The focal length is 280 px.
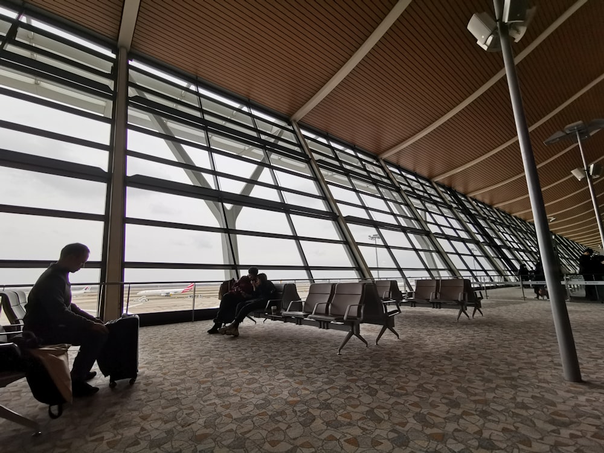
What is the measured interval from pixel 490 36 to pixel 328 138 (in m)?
10.5

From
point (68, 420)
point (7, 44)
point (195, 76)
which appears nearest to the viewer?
point (68, 420)

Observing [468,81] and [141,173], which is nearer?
[141,173]

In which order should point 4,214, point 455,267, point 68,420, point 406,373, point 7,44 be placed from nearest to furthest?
1. point 68,420
2. point 406,373
3. point 4,214
4. point 7,44
5. point 455,267

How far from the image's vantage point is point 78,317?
2.30 meters

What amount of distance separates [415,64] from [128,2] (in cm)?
867

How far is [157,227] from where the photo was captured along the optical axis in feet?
21.0

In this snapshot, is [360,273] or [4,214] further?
[360,273]

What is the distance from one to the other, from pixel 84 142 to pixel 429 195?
16.1 meters

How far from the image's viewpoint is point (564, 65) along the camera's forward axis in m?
10.3

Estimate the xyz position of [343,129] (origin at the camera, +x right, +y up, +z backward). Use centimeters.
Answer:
(197, 456, -1309)

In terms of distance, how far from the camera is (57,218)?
536 centimetres

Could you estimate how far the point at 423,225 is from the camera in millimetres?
13273

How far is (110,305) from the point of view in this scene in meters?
5.31

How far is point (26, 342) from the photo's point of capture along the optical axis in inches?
75.5

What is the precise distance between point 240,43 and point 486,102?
33.3ft

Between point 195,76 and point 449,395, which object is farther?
point 195,76

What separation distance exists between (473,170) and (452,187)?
3.20 m

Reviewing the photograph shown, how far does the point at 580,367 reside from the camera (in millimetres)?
2828

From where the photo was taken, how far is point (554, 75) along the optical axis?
10.6 m

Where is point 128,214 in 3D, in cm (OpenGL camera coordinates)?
(-383, 27, -617)

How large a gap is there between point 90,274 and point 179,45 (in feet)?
23.1

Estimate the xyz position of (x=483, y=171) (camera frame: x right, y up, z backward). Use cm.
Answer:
(1128, 343, -1730)
